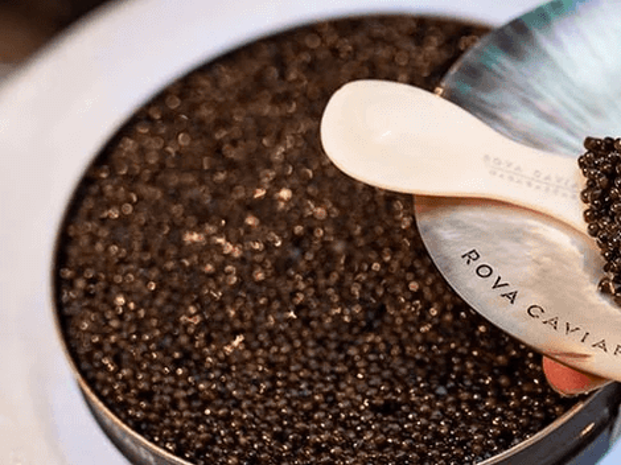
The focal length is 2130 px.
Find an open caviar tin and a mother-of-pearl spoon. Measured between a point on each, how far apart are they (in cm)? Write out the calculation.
Open caviar tin: at (303, 319), depth ≈ 47.2 cm
Mother-of-pearl spoon: at (444, 151), depth ≈ 45.2 cm
Offset in the image plane ≈ 4.8 cm
Depth offset = 47.2 - 45.2 = 2.0 cm
Distance = sqrt(offset in the image plane^2 + depth offset^2) = sqrt(4.8^2 + 2.0^2) = 5.2 cm
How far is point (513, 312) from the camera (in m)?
0.43
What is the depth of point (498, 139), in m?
0.45
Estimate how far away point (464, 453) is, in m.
0.45
